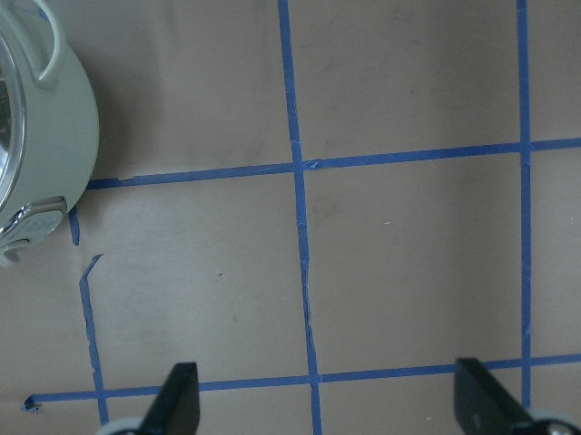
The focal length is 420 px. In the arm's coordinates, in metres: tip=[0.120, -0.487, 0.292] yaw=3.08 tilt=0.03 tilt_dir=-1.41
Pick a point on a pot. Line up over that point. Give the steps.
Pot: at (49, 122)
Going straight down, the gripper lands at: (308, 252)
Offset right in the picture ≈ -0.207 m
Offset up in the picture ≈ 0.126 m
Picture right, in the arm's axes = (cos(yaw), sin(yaw)) = (cos(3.08), sin(3.08)) = (-0.998, 0.062)
Picture up, in the arm's axes = (-sin(yaw), cos(yaw)) = (-0.062, -0.998)
Move = offset right × picture right + offset up × picture up = -0.207 × (-0.998, 0.062) + 0.126 × (-0.062, -0.998) = (0.199, -0.139) m
New position = tip + move = (0.120, -0.487) + (0.199, -0.139) = (0.319, -0.626) m
Length of the move = √(0.199² + (-0.139)²) = 0.243 m
Lined up before the move (within 0.02 m)? 0.243 ≥ 0.02, so no
